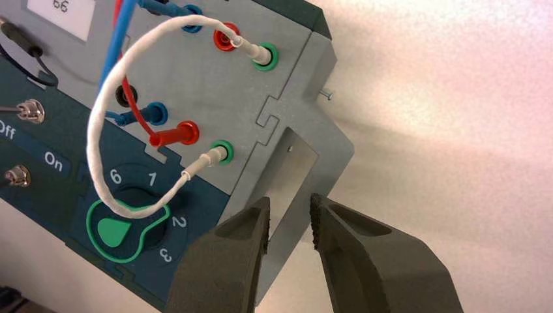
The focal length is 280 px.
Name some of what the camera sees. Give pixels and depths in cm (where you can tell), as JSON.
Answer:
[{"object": "bottom switch", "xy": [15, 177], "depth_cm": 19.6}, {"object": "grey handle", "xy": [306, 163]}]

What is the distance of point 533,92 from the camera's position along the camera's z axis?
17.6cm

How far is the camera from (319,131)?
0.447 feet

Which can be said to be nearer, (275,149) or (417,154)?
(275,149)

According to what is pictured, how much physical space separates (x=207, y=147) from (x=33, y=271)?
0.391 metres

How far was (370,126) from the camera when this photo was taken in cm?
20.7

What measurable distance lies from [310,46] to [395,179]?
0.130 metres

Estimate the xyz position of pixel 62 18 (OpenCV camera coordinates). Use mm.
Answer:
(-127, -82, 164)

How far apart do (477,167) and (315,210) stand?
14.2 cm

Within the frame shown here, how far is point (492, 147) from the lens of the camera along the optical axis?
0.188 meters

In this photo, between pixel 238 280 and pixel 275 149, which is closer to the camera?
pixel 238 280

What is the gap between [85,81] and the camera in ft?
0.550

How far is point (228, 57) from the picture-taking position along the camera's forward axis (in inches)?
5.56

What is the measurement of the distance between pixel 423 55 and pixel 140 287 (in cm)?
25.2

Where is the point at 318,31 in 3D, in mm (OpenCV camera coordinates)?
(20, -59, 132)

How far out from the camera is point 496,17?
0.571ft

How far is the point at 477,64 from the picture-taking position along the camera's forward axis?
7.14 inches

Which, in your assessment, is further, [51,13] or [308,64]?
[51,13]
